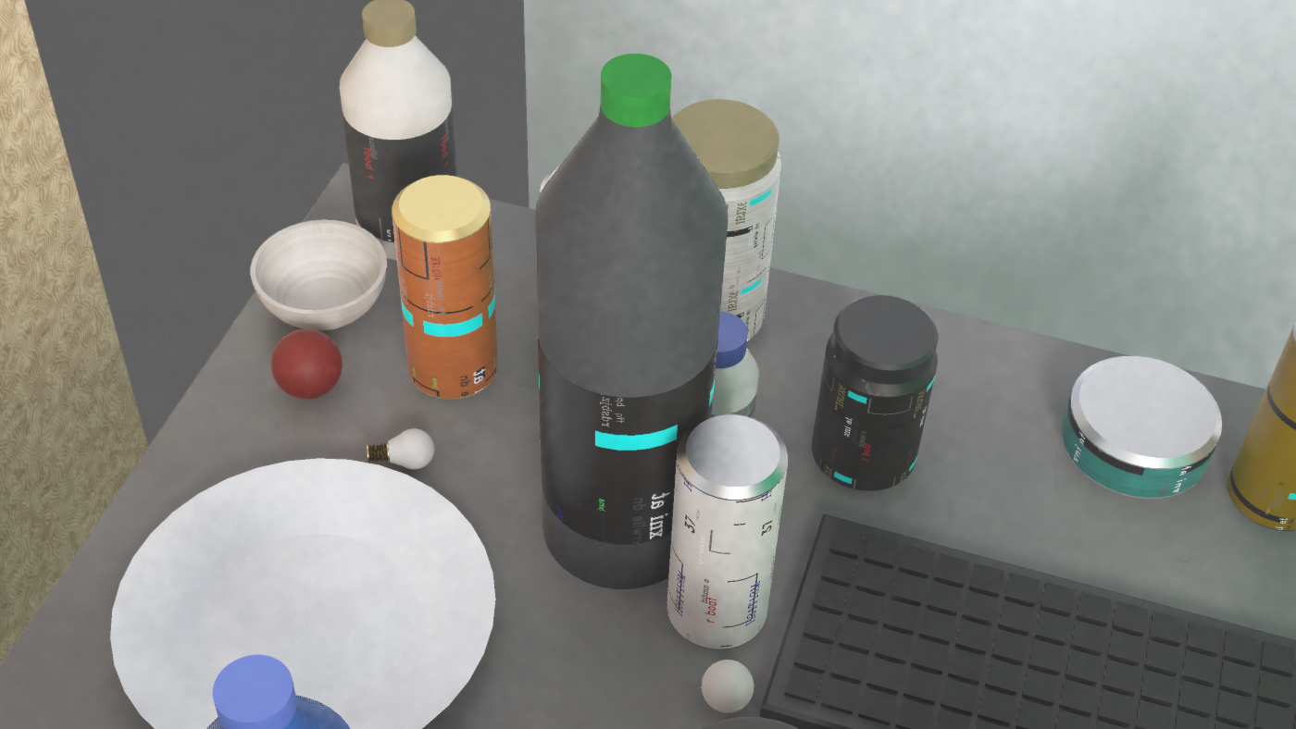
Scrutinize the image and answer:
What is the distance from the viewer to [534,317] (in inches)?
42.48

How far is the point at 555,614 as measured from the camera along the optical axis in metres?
0.931

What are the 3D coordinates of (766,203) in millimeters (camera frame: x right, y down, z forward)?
(66, -90, 985)

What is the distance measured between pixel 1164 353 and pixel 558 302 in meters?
0.892

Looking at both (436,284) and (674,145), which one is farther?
(436,284)

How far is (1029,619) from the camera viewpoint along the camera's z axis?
0.918 m

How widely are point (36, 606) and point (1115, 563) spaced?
86.2 centimetres

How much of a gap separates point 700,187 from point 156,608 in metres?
0.370

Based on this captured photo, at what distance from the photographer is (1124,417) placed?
99.1cm

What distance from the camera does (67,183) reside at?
4.212 feet

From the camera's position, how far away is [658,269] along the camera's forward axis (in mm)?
773

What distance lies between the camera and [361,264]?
108.6 cm

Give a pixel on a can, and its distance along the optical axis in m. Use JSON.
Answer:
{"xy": [446, 285], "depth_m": 0.958}

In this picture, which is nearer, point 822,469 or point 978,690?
point 978,690

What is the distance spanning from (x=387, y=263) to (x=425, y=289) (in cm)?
15.4

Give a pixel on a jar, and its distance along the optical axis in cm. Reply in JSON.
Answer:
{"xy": [875, 392], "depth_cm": 92.9}

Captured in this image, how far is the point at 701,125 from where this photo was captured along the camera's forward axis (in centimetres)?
98.0

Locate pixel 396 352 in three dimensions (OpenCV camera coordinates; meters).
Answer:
(-0.151, -0.007, 1.056)

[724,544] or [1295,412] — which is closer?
[724,544]
